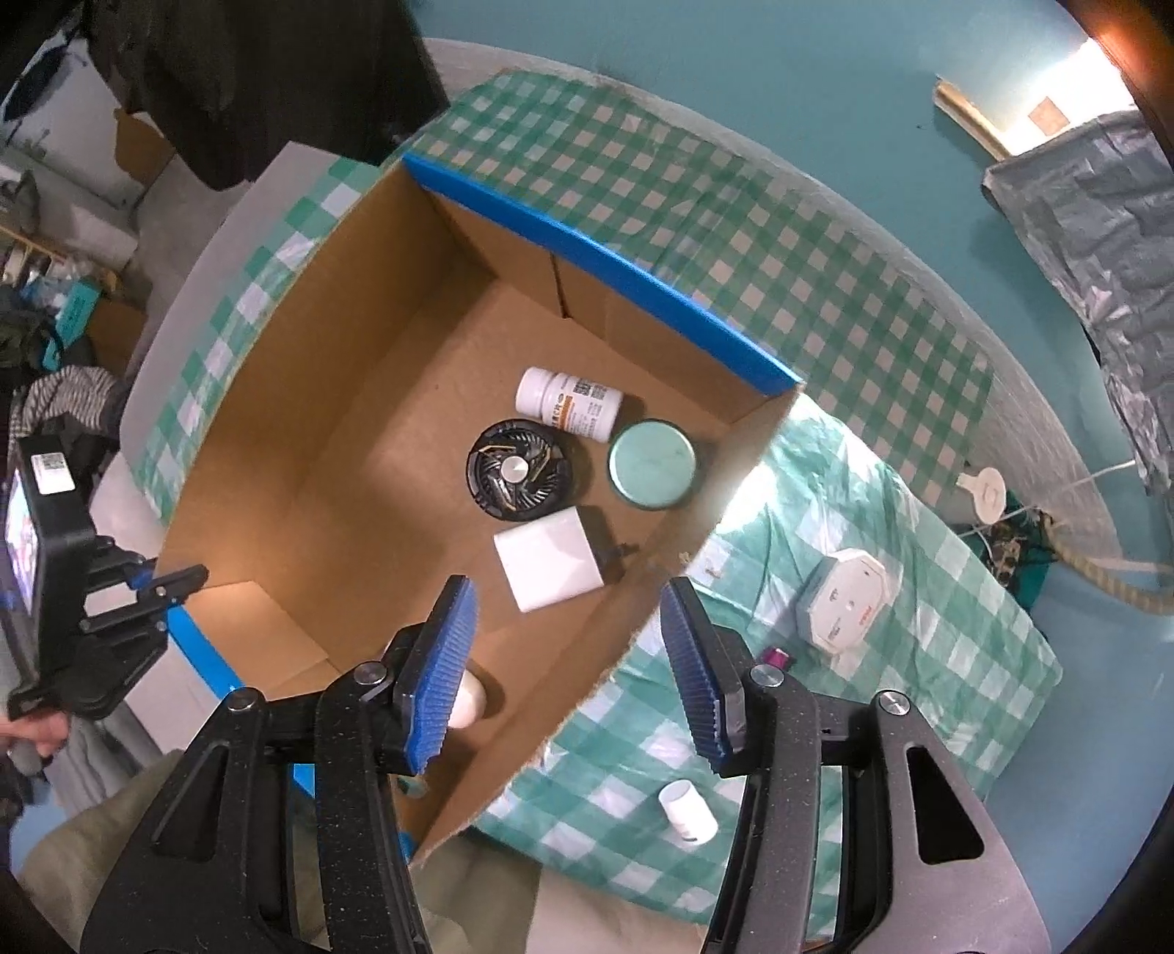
The distance between the lens and the fan is 25 cm.
The distance between the lens and the white charger is 25 cm.
The true width of the white charger is 5 cm.
